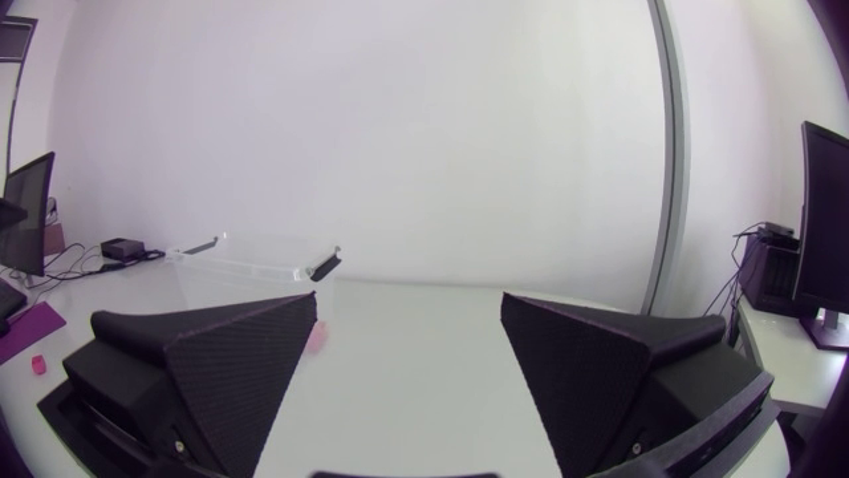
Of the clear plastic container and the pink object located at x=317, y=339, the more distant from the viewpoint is the pink object.
